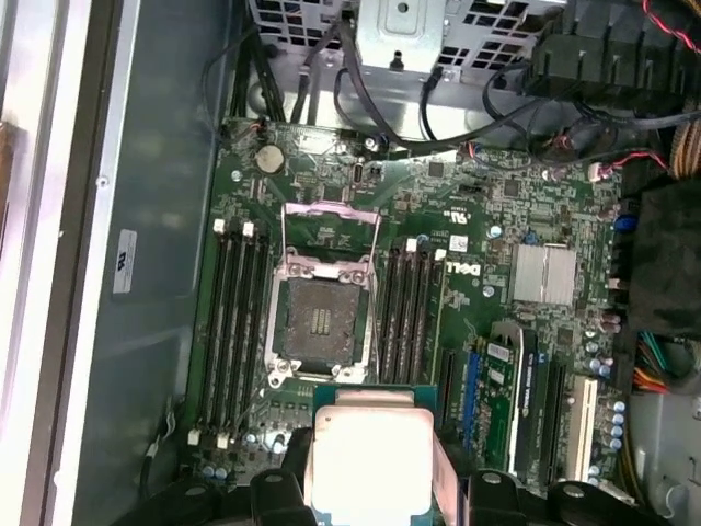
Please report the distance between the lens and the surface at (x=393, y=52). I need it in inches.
9.6 inches
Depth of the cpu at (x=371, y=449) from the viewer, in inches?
5.9 inches
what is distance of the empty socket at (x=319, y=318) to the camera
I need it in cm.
31.7 centimetres
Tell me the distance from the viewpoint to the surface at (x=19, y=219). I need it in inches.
13.2 inches
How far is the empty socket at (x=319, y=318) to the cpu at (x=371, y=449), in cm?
17.1 centimetres
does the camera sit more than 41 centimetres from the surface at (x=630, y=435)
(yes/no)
no
